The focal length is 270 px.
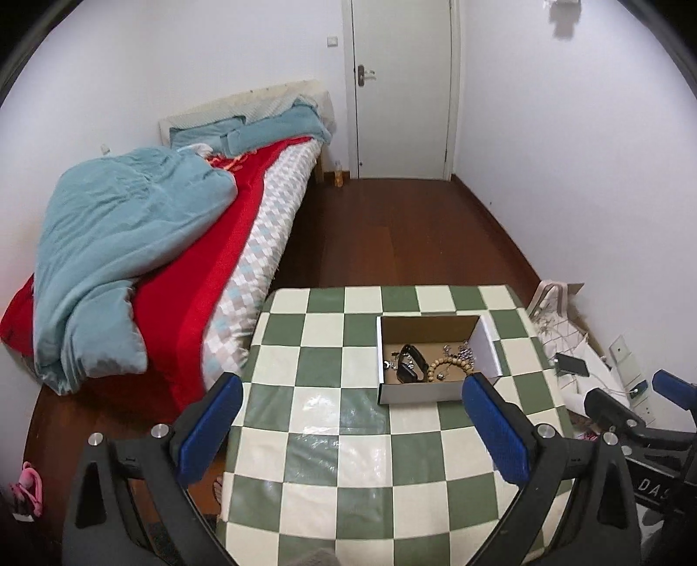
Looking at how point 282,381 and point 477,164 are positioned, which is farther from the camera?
point 477,164

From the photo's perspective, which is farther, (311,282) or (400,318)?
(311,282)

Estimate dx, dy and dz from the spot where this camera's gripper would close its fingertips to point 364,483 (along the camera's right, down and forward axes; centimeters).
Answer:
(1.8, 22.4, 17.4)

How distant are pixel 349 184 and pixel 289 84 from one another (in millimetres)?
1052

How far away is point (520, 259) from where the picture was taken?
4.302ft

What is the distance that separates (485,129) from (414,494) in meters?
2.054

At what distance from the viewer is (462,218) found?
1.732 m

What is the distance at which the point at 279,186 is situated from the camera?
1.004 metres

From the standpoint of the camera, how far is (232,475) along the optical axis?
0.302 metres

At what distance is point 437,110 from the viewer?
1.788 meters

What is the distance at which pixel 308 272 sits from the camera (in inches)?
52.79

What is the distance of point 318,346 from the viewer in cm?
47.6

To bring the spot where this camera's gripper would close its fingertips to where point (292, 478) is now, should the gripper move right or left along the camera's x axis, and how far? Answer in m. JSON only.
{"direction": "left", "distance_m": 0.082}

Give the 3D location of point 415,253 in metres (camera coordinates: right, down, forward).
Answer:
(0.352, -0.237, 1.433)

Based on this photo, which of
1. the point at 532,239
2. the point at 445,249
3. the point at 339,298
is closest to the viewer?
the point at 339,298

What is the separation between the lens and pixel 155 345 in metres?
0.416

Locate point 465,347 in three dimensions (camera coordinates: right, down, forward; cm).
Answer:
(20.9, 9.5, 45.4)

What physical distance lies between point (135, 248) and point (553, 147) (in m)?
1.641

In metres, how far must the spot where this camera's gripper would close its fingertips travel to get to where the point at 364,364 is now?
0.328

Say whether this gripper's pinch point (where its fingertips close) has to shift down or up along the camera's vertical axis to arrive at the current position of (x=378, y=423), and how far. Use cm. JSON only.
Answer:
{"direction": "down", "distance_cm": 15.8}

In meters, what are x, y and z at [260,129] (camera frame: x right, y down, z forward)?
(-0.668, -1.230, 1.609)

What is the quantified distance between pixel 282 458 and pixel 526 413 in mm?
403

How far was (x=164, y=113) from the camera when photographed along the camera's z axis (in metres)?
1.600

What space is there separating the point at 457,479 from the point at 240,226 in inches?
31.34

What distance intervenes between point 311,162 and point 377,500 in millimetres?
1541

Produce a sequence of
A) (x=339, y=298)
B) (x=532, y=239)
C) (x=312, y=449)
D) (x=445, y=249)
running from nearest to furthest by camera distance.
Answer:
(x=312, y=449) → (x=339, y=298) → (x=532, y=239) → (x=445, y=249)

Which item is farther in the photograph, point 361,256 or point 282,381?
point 361,256
